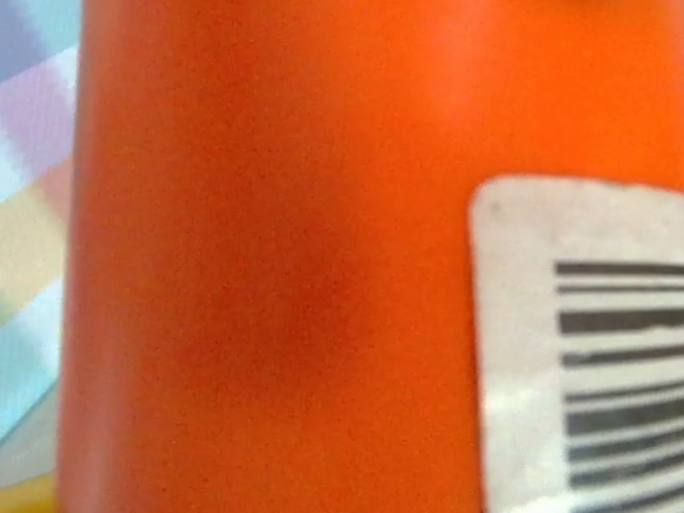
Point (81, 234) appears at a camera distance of 5.5 cm.
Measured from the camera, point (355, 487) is 4.5 cm away.
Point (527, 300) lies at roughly 4.5 cm from the camera.
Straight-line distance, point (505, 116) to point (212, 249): 2.3 cm.
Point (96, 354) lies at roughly 5.3 cm from the camera.
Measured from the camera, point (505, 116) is 4.4 cm away.
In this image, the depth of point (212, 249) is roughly 4.7 cm.
